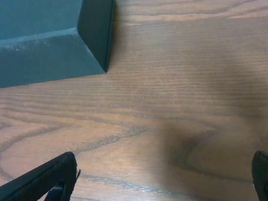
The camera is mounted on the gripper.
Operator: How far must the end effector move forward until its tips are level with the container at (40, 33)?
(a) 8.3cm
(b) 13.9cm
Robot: (b) 13.9cm
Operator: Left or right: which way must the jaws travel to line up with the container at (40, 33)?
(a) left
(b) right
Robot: (a) left
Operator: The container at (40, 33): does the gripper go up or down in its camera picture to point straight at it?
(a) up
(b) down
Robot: (a) up
